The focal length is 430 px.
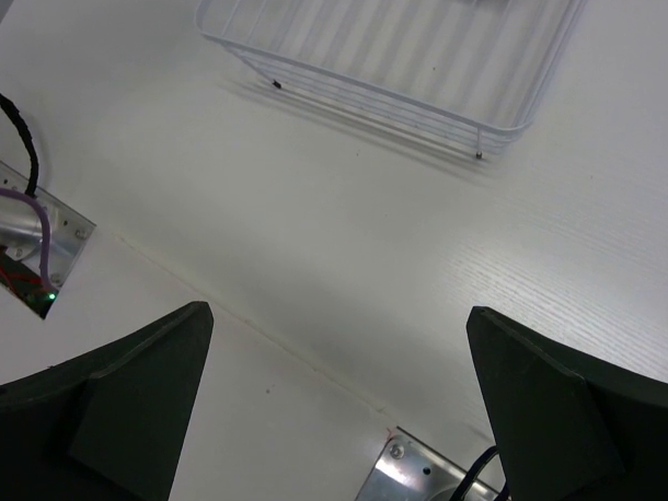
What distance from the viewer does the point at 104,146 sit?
1.760 feet

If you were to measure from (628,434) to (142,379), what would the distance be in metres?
0.096

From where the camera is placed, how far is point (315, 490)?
15.76 inches

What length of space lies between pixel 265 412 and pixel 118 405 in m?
0.360

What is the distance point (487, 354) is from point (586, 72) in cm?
38.7

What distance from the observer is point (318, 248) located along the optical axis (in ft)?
1.449

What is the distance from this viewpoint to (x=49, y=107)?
1.872ft

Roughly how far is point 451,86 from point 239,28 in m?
0.263

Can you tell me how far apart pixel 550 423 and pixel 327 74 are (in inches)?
12.78

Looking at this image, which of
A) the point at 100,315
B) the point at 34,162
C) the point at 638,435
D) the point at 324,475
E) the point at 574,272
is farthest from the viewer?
the point at 34,162

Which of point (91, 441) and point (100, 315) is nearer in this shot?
point (91, 441)

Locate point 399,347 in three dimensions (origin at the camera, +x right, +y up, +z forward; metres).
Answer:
(0.062, -0.091, 0.406)

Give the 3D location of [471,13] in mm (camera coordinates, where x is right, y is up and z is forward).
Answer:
(141, 244, 437)

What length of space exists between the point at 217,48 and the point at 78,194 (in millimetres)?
247

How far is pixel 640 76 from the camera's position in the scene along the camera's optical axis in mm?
385

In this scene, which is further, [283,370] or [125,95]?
[125,95]

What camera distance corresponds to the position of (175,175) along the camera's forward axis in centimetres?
50.2

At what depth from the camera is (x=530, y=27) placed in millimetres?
418

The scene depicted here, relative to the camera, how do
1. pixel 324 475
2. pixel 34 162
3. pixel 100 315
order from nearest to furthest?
pixel 324 475 < pixel 100 315 < pixel 34 162

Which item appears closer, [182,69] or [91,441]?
[91,441]

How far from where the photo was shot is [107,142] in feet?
1.758

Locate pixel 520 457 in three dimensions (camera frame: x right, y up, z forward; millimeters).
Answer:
(46, -51, 104)

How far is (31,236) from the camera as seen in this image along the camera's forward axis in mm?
521
